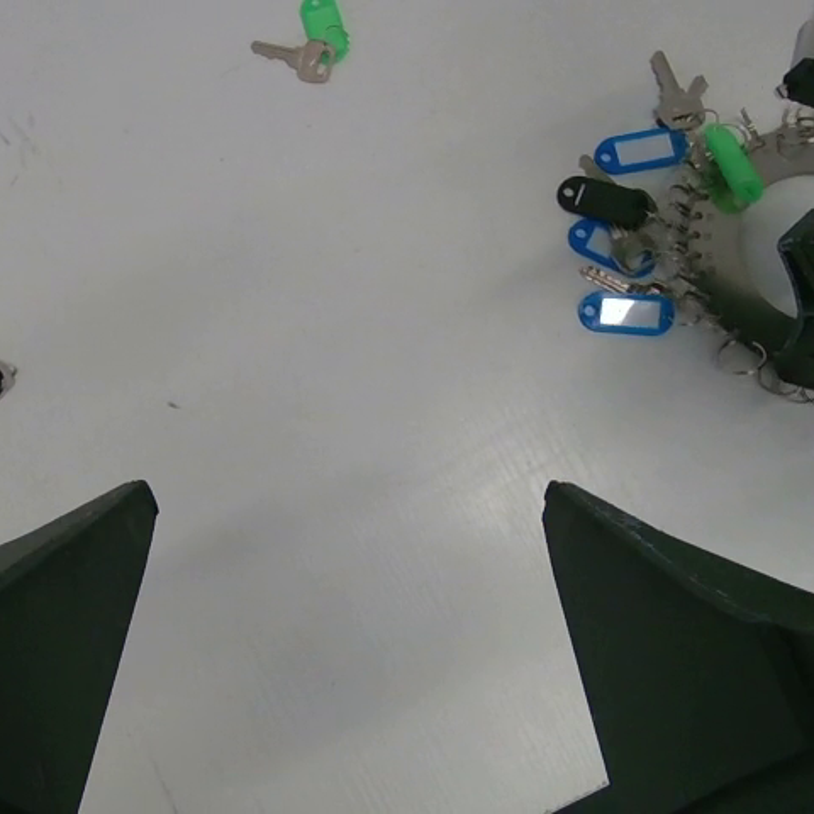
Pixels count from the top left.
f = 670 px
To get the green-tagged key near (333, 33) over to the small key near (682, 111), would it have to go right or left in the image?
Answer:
right
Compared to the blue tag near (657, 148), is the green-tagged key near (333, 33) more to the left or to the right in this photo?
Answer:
left
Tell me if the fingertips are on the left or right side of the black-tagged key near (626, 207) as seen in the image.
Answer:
left
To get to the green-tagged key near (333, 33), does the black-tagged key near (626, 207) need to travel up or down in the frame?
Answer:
up
